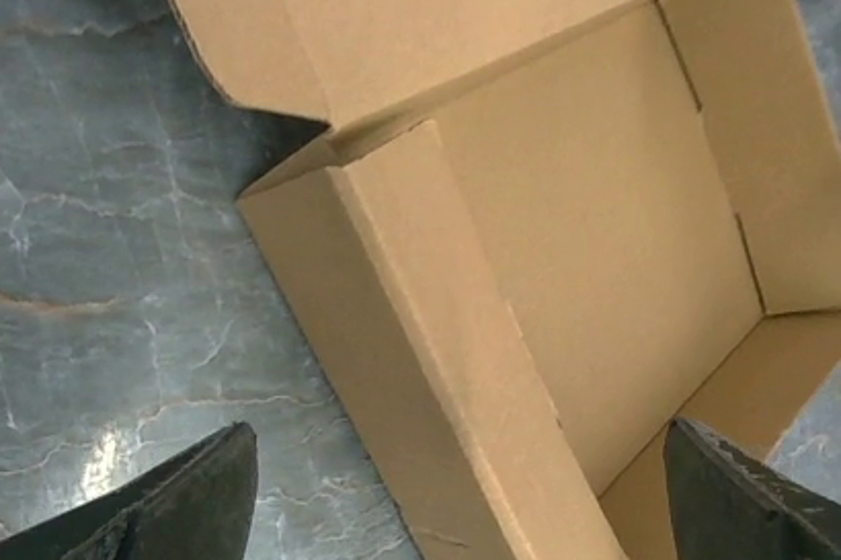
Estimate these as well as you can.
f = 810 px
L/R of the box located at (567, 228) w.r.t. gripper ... right
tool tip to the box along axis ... 7.0 inches
